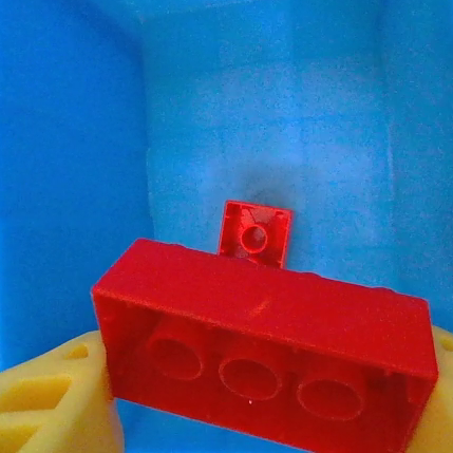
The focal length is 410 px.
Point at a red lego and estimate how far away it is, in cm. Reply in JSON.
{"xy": [310, 362], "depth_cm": 7.3}
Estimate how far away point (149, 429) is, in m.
0.18
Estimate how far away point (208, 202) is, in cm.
21.8
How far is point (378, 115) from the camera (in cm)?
20.5
